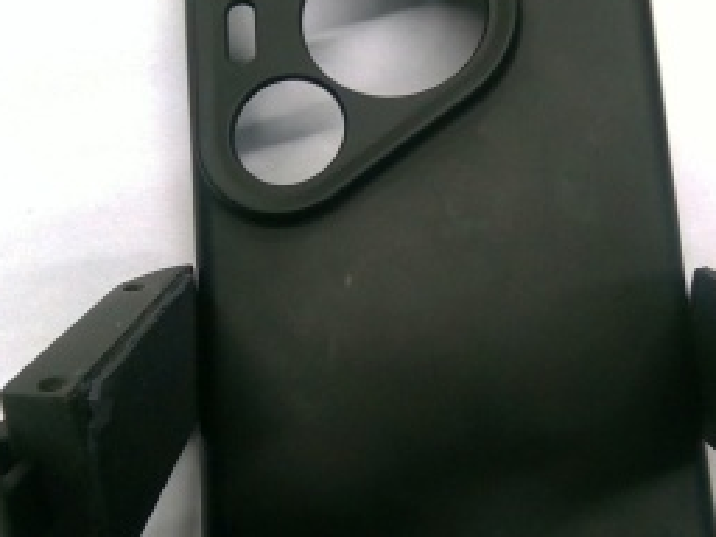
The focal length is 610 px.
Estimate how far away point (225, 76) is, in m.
0.096
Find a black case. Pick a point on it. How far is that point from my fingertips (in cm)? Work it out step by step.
Where the fingertips would meet: pixel (431, 304), depth ≈ 11.2 cm
Black case: pixel (457, 468), depth ≈ 8.8 cm
Forward = object depth − fingertip depth = 8.8 − 11.2 = -2.4 cm
Right of the fingertips ≈ 0.2 cm
Down from the fingertips ≈ 2.3 cm
Distance = √(forward² + right² + down²) = √((-2.4)² + 0.2² + 2.3²) = 3.3 cm
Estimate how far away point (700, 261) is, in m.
0.095
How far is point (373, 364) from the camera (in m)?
0.091
